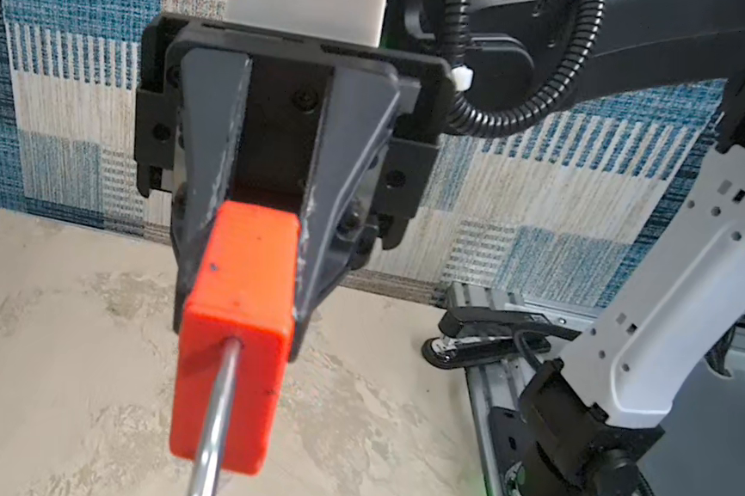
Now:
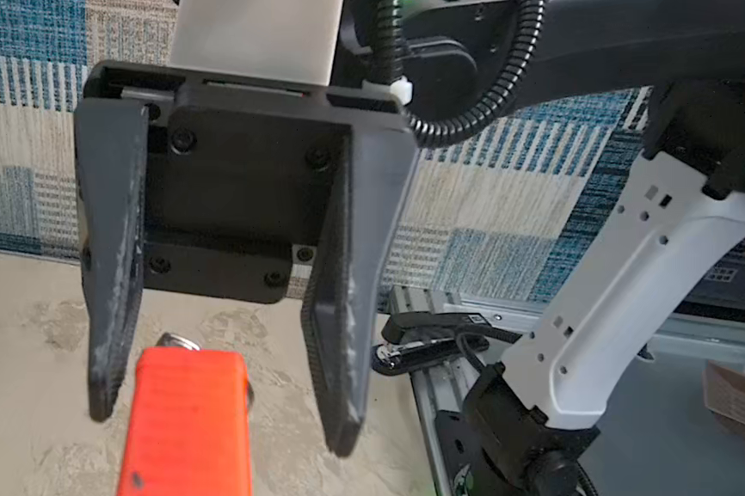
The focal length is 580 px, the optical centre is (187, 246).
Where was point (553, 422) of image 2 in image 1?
[614, 420]
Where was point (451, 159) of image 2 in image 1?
[522, 155]
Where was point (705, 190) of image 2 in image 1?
out of view
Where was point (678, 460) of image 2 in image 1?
out of view
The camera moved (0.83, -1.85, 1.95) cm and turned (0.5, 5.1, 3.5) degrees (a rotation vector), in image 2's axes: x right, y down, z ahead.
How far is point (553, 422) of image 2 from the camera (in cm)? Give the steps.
Same point in image 1: (614, 420)
Lens distortion: small, but non-square pixels can throw off triangulation
Estimated depth ~ 42.6 cm
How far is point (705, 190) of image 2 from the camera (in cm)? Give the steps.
Same point in image 1: out of view, so can't triangulate
Estimated depth ~ 34.1 cm
